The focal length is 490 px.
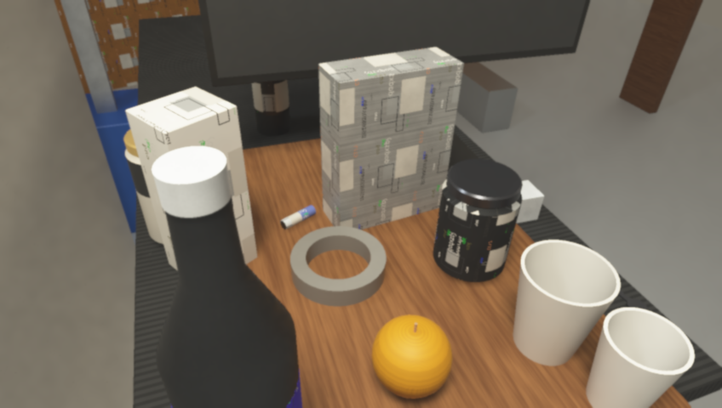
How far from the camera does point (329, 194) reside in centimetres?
63.4

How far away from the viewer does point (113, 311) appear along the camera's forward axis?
1.30 m

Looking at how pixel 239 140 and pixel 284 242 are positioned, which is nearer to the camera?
pixel 239 140

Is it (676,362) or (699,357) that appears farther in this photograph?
(699,357)

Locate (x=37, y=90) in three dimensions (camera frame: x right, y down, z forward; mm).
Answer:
(-675, -237, 1022)

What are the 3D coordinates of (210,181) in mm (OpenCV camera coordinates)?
(-61, -9, 200)

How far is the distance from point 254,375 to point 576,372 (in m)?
0.36

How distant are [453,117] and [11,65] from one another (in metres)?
0.82

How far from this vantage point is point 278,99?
32.21 inches

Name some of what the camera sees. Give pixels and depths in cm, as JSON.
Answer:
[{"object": "battery", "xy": [298, 217], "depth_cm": 64.8}, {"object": "monitor", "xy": [379, 29], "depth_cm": 66.7}, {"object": "cup", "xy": [554, 318], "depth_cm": 43.4}]

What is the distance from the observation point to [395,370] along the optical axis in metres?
0.42

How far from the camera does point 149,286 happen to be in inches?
22.10

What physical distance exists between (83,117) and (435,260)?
48.07 inches

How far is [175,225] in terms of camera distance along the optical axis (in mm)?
210

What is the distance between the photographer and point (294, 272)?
0.55 meters

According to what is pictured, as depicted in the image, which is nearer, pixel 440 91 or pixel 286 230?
pixel 440 91

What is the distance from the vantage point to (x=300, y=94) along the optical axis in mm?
999

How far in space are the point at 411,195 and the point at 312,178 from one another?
0.17 m
